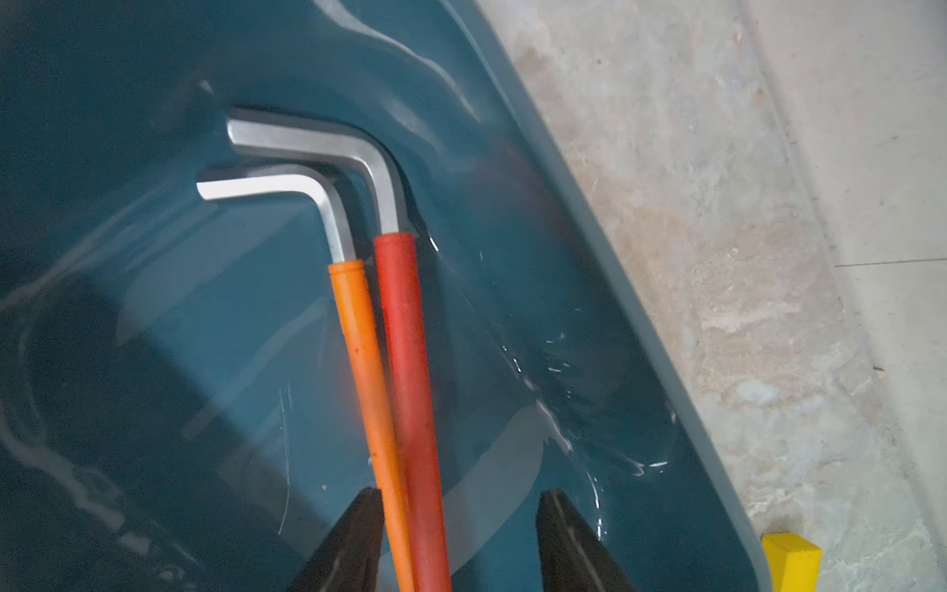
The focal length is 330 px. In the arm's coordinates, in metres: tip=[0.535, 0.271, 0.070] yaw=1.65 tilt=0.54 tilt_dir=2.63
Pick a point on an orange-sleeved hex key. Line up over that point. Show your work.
Orange-sleeved hex key: pixel (287, 177)
Spot straight below the gripper: (444, 463)
Error right in the picture ≈ -0.048 m
Error up in the picture ≈ 0.087 m
Picture right, in the arm's axes = (cos(yaw), sin(yaw)) = (cos(1.65), sin(1.65)) = (-0.079, 0.997)
Picture up, in the arm's axes = (-sin(yaw), cos(yaw)) = (-0.997, -0.079)
Move = error right × picture right + error up × picture up = -0.048 × (-0.079, 0.997) + 0.087 × (-0.997, -0.079) = (-0.083, -0.055) m
Goal = tip + move = (0.535, 0.271) + (-0.083, -0.055) = (0.452, 0.216) m
Length of the move = √((-0.083)² + (-0.055)²) = 0.100 m
Already lined up (within 0.02 m)? 0.100 ≥ 0.02, so no
